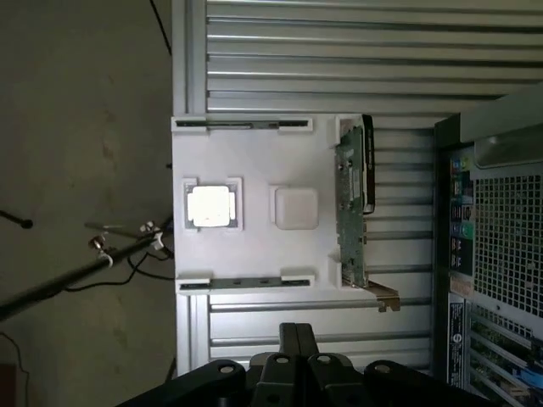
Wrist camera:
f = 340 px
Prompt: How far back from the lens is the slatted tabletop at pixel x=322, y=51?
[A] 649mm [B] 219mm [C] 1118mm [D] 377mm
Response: D

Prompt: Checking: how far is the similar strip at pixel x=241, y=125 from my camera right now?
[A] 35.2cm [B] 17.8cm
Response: A

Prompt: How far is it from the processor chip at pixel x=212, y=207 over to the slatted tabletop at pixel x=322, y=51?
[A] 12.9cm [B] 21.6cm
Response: B

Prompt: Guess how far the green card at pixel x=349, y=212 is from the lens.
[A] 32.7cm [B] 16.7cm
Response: A

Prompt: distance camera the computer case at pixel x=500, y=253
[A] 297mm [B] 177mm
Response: A

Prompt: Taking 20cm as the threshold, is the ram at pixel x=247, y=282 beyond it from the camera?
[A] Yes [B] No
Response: A

